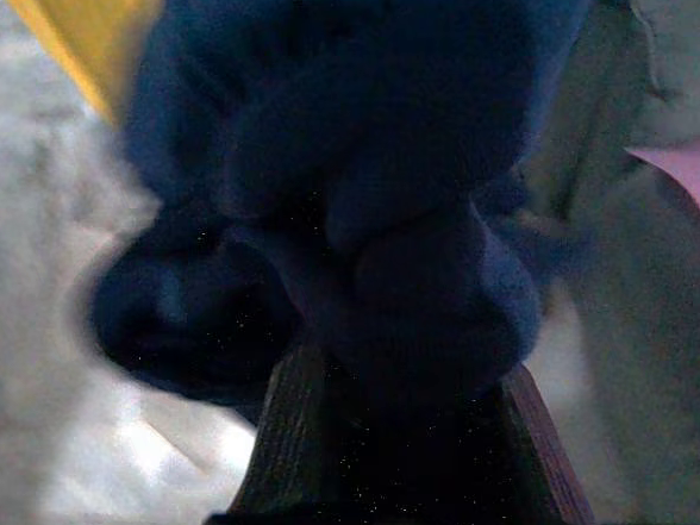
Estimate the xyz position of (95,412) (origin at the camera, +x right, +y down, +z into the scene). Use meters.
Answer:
(-0.458, 0.270, 0.852)

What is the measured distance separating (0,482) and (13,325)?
0.31 meters

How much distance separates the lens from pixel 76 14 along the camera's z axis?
1.634 ft

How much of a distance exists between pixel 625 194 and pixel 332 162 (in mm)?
624

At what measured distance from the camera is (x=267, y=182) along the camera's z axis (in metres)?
0.06

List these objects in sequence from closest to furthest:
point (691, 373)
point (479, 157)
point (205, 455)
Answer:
point (479, 157) < point (691, 373) < point (205, 455)

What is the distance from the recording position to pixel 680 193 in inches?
19.45

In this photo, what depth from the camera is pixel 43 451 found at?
82.1 centimetres

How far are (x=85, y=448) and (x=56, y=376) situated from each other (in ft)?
0.55

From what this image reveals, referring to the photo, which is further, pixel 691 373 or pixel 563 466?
pixel 691 373

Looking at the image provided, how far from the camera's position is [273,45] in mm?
62

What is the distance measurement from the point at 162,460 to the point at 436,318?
863mm

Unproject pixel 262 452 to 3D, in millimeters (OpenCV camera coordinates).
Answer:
(-11, 24, 61)

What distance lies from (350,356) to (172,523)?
82.3cm

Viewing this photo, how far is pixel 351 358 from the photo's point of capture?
0.06 meters

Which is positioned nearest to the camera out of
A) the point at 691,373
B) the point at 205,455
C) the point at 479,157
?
the point at 479,157

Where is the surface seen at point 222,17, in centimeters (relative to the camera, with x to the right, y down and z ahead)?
(-1.7, -3.3, 6.3)

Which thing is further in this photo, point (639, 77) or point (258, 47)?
point (639, 77)

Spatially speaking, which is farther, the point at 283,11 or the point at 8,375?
the point at 8,375

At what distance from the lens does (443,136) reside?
0.06 meters

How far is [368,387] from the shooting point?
0.210ft

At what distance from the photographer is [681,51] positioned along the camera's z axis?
0.53m

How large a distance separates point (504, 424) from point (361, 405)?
0.061ft
